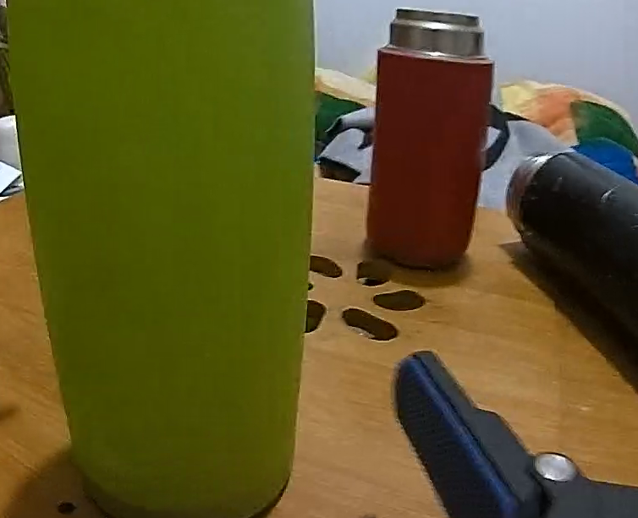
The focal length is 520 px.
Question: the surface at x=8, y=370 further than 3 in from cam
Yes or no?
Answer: yes

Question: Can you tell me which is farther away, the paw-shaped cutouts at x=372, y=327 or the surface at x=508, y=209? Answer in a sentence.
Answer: Looking at the paw-shaped cutouts at x=372, y=327 and the surface at x=508, y=209, the one further back is the surface at x=508, y=209.

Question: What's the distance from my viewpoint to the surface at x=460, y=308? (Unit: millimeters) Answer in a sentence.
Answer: The z-distance from the camera to the surface at x=460, y=308 is 241 mm.

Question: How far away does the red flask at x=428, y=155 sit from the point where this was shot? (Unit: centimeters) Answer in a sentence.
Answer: The estimated depth of the red flask at x=428, y=155 from the camera is 24.4 cm.

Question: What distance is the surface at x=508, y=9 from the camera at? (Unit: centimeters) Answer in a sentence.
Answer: The surface at x=508, y=9 lies at roughly 153.1 cm from the camera.

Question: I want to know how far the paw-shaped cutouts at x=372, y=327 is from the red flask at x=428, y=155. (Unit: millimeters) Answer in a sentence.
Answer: Measured in 3D, the distance from the paw-shaped cutouts at x=372, y=327 to the red flask at x=428, y=155 is 85 mm.

